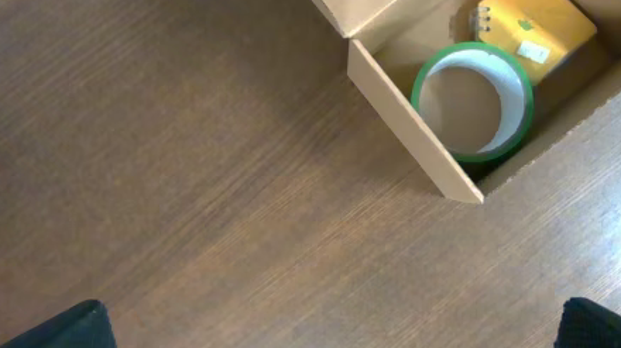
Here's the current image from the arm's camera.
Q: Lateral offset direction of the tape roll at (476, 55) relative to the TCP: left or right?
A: right
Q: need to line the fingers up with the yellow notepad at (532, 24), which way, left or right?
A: right
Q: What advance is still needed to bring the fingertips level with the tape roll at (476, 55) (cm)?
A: 27.7
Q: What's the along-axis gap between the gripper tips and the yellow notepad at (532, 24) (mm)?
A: 301
